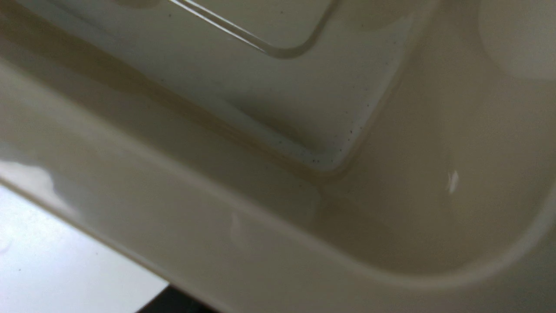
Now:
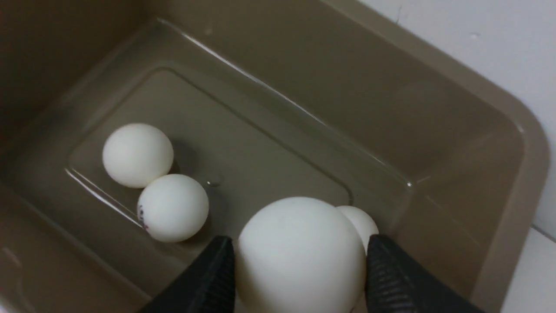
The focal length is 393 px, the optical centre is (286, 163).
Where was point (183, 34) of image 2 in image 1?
out of view
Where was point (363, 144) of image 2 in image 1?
out of view
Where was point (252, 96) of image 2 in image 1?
out of view
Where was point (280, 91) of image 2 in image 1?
out of view
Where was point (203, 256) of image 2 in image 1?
on the gripper
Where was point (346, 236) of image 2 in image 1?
moved
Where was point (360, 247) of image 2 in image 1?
moved
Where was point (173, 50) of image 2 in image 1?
out of view
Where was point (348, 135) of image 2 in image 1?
out of view
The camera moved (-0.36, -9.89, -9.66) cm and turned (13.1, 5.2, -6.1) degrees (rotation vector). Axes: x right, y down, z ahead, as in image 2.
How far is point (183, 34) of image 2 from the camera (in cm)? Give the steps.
In image 1: out of view, so can't triangulate
Estimated depth ≈ 31.5 cm
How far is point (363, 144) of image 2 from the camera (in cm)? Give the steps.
In image 1: out of view, so can't triangulate
Estimated depth ≈ 29.4 cm
